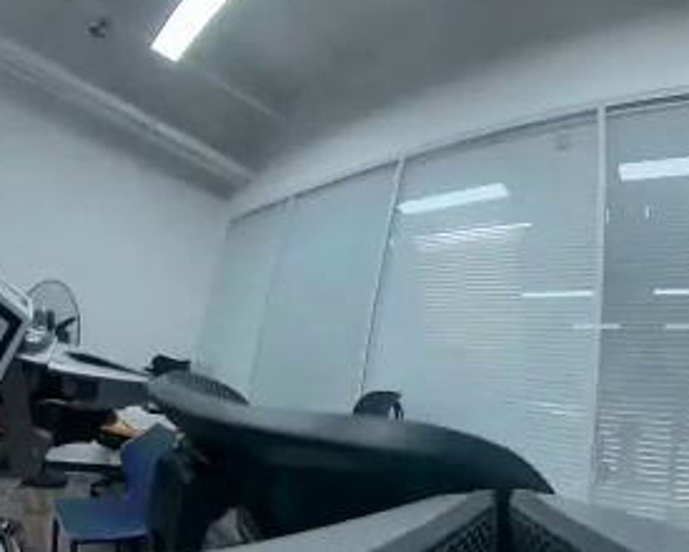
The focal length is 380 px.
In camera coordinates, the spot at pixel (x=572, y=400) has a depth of 1011 mm.
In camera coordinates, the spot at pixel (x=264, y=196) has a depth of 3145 mm.
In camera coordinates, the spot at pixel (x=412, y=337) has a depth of 1589 mm.
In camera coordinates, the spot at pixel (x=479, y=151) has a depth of 1642 mm.
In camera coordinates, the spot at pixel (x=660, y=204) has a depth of 955 mm.
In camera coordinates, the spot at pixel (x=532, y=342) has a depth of 1180 mm.
